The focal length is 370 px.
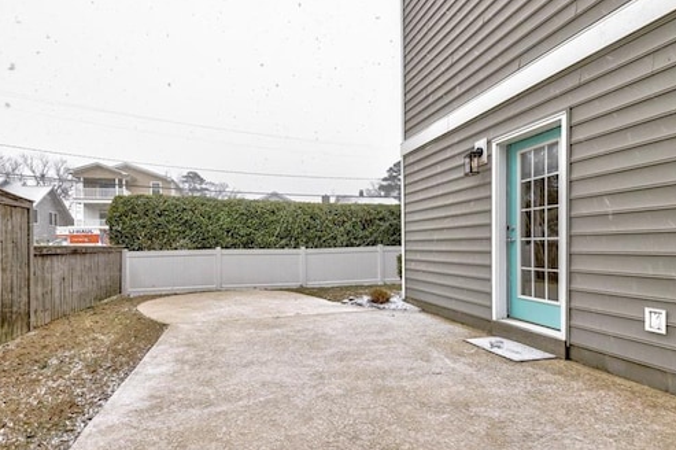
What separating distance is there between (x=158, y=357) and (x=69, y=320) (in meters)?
2.52

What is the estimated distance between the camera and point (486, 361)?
2.90 m

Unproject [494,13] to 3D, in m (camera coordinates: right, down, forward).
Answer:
(1.51, -2.06, 3.90)

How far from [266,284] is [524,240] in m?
6.15

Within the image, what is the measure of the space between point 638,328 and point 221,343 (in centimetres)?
323

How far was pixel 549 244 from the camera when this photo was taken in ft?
11.1

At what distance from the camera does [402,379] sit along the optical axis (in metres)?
2.46

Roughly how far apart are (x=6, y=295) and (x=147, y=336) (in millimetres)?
1350

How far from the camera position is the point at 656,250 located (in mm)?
2445

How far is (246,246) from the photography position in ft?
28.5

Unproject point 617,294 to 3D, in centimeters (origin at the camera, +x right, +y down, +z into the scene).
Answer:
(191, 49, 265)

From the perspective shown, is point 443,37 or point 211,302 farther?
point 211,302

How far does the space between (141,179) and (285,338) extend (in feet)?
84.1

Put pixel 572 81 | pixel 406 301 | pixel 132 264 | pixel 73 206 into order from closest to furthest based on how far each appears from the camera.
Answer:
pixel 572 81
pixel 406 301
pixel 132 264
pixel 73 206

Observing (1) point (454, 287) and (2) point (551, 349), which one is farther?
(1) point (454, 287)

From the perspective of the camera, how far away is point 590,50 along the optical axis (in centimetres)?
290

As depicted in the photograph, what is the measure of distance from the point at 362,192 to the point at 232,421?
23853 mm

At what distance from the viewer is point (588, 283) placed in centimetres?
287

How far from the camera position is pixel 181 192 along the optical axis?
79.4 feet

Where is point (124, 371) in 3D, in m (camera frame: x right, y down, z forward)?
(-1.66, 1.13, 2.66)

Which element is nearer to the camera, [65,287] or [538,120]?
[538,120]

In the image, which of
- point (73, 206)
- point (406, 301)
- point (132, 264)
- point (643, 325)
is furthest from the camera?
point (73, 206)

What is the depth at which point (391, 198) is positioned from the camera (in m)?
21.6
